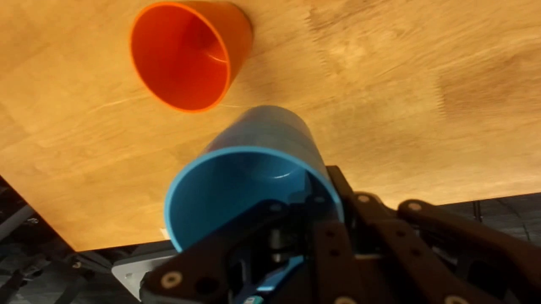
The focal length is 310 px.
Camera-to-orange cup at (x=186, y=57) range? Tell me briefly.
The camera is 277 mm from the orange cup at (x=186, y=57).
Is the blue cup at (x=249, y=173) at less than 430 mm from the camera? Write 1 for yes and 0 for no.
1
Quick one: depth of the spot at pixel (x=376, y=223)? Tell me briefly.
Somewhere near 103 mm.
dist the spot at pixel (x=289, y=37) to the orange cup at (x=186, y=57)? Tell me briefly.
Close to 93 mm.
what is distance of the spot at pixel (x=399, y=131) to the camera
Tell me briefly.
Maybe 291 mm.
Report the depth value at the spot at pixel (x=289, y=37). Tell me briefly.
I'd estimate 271 mm.
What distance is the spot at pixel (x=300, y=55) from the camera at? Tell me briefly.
Roughly 277 mm from the viewpoint.
